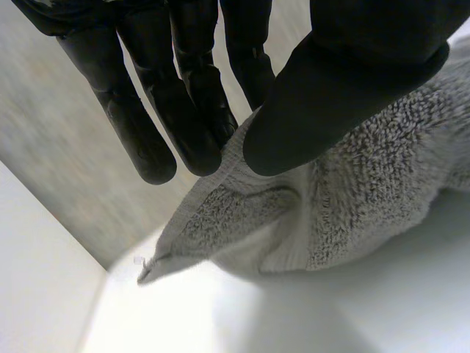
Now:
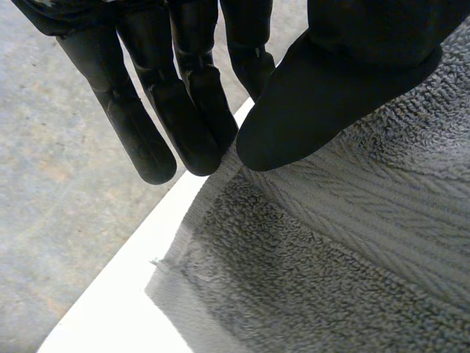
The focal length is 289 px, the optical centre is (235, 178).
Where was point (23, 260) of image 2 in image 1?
[122, 204]
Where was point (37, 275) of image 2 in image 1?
[126, 216]
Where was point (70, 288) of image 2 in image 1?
[143, 231]
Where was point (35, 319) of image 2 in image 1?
[118, 244]
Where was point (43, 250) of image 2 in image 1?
[135, 201]
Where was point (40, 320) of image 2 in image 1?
[120, 246]
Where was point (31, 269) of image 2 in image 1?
[125, 211]
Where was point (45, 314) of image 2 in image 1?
[124, 243]
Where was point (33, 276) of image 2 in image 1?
[124, 215]
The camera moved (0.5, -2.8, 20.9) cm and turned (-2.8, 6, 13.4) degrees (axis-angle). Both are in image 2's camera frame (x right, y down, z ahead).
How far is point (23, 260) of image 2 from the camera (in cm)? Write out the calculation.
Same point in image 1: (122, 204)
Lens distortion: small
Corrected for the turn = (122, 204) rotated by (2.8, -6, -13.4) degrees = (95, 221)
Parallax in x = 95 − 23 = 72 px
Pixels from centre = 95 − 235 = -140 px
Depth = (focal length × move right − pixels from centre × move ahead) ÷ parallax = (289 × 0.5 − (-140) × 20.9) ÷ 72 = (144.5 − (-2926)) ÷ 72 = 3070.5 ÷ 72 = 42.6 cm
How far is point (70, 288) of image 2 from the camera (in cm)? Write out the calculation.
Same point in image 1: (143, 231)
Lens distortion: small
Corrected for the turn = (143, 231) rotated by (2.8, -6, -13.4) degrees = (124, 242)
Parallax in x = 124 − 70 = 54 px
Pixels from centre = 124 − 235 = -111 px
Depth = (focal length × move right − pixels from centre × move ahead) ÷ parallax = (289 × 0.5 − (-111) × 20.9) ÷ 54 = (144.5 − (-2319.9)) ÷ 54 = 2464.4 ÷ 54 = 45.6 cm
